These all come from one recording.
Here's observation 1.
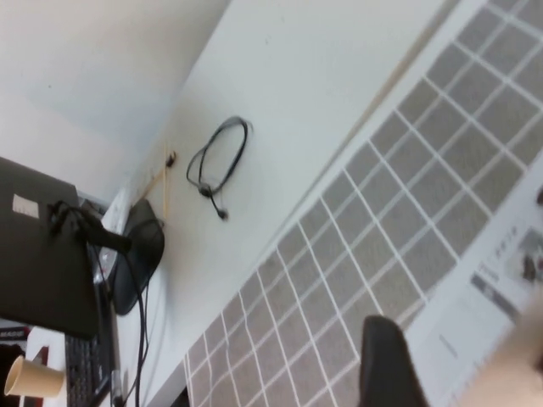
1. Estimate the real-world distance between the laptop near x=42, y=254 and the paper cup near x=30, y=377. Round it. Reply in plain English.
A string stretched from the laptop near x=42, y=254 to the paper cup near x=30, y=377 would measure 30 cm.
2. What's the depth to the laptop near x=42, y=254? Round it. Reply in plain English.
From where the picture was taken, the laptop near x=42, y=254 is about 78 cm away.
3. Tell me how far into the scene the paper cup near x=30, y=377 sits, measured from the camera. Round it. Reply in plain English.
Seen from the camera, the paper cup near x=30, y=377 lies at a depth of 94 cm.
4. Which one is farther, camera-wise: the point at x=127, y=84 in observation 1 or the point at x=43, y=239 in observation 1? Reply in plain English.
Between the point at x=127, y=84 in observation 1 and the point at x=43, y=239 in observation 1, the object deeper in the scene is the point at x=127, y=84 in observation 1.
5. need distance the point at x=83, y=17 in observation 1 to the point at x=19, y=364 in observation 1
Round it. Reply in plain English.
The real-world distance between the point at x=83, y=17 in observation 1 and the point at x=19, y=364 in observation 1 is approximately 76 cm.
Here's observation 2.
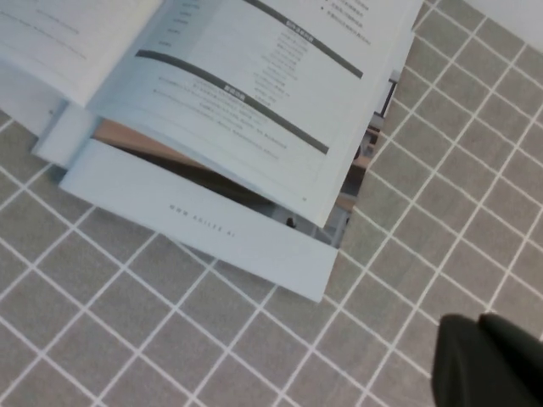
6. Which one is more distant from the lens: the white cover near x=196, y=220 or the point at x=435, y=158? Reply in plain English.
Depth comparison of the white cover near x=196, y=220 and the point at x=435, y=158: the farther is the point at x=435, y=158.
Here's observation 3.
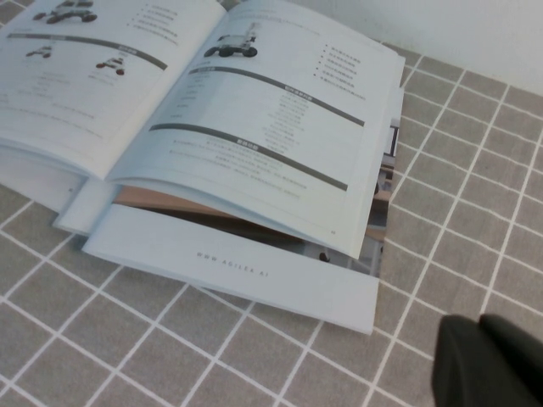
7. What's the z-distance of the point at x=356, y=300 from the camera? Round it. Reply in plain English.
The point at x=356, y=300 sits 37 cm from the camera.
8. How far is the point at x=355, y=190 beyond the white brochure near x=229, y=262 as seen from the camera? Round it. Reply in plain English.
The point at x=355, y=190 is farther from the camera than the white brochure near x=229, y=262 by 6 cm.
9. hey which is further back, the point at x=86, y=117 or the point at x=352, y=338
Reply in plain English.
Between the point at x=86, y=117 and the point at x=352, y=338, the more distant from the lens is the point at x=86, y=117.
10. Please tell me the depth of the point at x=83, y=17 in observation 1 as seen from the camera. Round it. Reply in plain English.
The z-distance from the camera to the point at x=83, y=17 in observation 1 is 118 cm.
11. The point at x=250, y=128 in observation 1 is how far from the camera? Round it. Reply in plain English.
The scene depth at the point at x=250, y=128 in observation 1 is 77 cm.
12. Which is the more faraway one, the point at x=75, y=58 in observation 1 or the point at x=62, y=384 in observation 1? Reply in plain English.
Of the pair the point at x=75, y=58 in observation 1 and the point at x=62, y=384 in observation 1, the one farther out is the point at x=75, y=58 in observation 1.
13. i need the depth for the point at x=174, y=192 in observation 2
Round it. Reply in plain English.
The distance between the camera and the point at x=174, y=192 in observation 2 comes out to 39 cm.
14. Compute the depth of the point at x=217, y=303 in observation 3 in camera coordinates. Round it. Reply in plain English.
The point at x=217, y=303 in observation 3 sits 37 cm from the camera.
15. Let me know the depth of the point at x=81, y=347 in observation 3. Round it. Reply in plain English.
From where the picture was taken, the point at x=81, y=347 in observation 3 is about 34 cm away.
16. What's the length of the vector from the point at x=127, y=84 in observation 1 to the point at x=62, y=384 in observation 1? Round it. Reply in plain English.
As the crow flies, the point at x=127, y=84 in observation 1 to the point at x=62, y=384 in observation 1 is 72 cm.
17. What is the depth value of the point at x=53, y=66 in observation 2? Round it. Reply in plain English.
Measured from the camera, the point at x=53, y=66 in observation 2 is 40 cm away.
